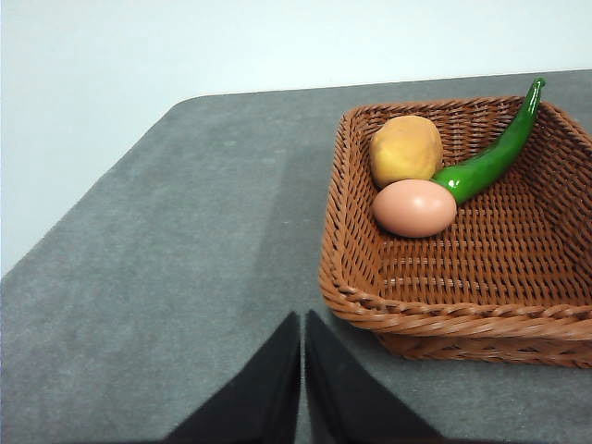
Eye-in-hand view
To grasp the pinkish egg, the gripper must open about 0.042m.
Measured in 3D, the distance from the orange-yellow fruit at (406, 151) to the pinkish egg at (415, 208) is 0.062m.
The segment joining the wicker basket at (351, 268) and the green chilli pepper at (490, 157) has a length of 0.185m.
